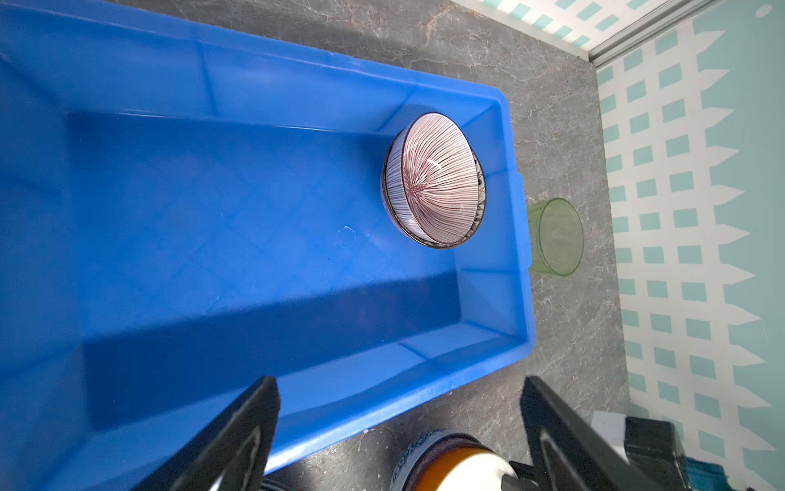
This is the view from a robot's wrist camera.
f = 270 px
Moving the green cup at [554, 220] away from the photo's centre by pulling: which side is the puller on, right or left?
right
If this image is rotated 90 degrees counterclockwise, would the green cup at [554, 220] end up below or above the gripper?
above
